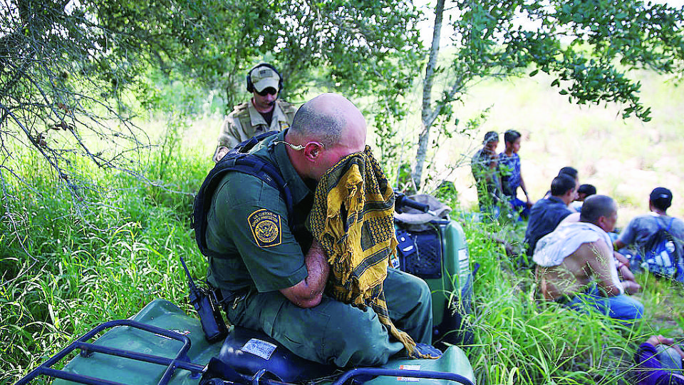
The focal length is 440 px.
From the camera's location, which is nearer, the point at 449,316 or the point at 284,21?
the point at 449,316

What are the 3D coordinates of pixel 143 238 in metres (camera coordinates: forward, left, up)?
(3.20, 1.44, -0.33)

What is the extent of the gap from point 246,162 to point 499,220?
3826mm

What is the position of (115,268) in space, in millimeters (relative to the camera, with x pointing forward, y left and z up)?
(2824, 1455, -487)

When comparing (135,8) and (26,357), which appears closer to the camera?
(26,357)

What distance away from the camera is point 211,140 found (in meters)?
6.00

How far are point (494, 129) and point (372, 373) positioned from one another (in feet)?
25.7

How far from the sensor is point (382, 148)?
4254 millimetres

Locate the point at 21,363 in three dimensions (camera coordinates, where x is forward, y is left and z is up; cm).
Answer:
(249, 181, -97)

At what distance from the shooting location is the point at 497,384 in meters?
2.10

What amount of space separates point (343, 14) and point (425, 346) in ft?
10.4

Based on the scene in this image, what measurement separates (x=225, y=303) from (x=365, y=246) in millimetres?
675

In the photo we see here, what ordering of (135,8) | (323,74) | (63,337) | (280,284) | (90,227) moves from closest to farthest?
(280,284), (63,337), (90,227), (135,8), (323,74)

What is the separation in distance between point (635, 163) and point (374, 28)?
28.3ft

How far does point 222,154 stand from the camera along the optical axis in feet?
12.9

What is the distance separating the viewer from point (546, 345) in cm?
253

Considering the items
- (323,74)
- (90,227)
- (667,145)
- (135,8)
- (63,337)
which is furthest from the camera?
(667,145)

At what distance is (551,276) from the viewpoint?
10.3 feet

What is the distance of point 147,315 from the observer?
196 cm

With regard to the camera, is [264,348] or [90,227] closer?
[264,348]

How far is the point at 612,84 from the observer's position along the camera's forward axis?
10.8 ft

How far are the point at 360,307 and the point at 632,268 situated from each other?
3403 mm

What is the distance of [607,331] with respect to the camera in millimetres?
2469
